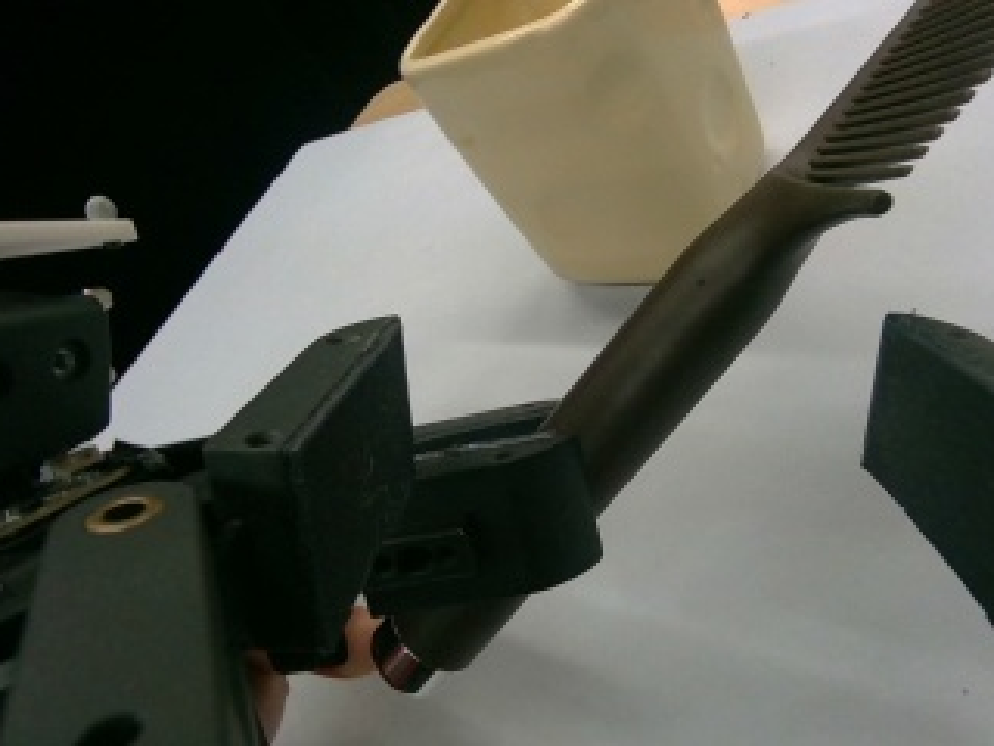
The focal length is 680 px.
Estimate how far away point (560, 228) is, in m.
0.245
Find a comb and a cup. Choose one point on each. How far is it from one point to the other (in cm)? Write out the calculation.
Comb: pixel (688, 334), depth ≈ 10.7 cm
Cup: pixel (582, 91), depth ≈ 19.3 cm
Offset across the image ≈ 7.6 cm
Depth offset = 19.3 - 10.7 = 8.6 cm
Total distance = √(offset across the image² + depth offset²) = √(7.6² + 8.6²) = 11.5 cm
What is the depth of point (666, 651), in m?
0.181
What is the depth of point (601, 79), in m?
0.190
